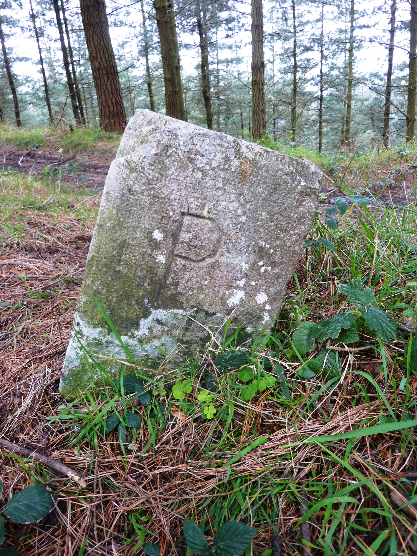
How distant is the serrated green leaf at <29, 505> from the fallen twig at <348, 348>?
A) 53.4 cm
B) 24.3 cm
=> A)
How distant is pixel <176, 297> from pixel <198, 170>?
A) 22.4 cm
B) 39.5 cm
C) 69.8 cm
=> A)
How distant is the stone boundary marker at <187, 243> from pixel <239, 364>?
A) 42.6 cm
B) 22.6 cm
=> B)
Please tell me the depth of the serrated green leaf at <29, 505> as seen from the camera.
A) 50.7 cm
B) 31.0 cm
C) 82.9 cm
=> A)
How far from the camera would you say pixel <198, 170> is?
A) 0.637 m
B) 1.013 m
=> A)
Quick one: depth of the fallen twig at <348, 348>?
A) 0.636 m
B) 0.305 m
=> A)
